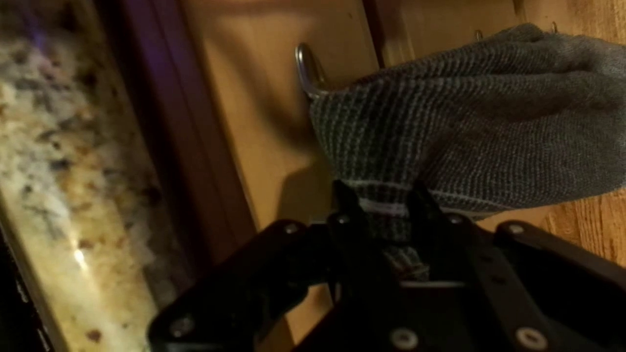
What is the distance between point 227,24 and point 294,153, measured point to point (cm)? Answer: 6.2 cm.
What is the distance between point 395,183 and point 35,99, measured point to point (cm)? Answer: 12.5 cm.
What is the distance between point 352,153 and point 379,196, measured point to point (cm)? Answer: 2.2 cm.
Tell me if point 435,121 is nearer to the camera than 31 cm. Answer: Yes.
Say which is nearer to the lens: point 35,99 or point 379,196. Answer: Point 35,99.
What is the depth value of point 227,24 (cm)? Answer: 14.7 cm.
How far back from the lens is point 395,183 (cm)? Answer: 15.6 cm.
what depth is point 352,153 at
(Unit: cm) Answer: 16.0 cm.
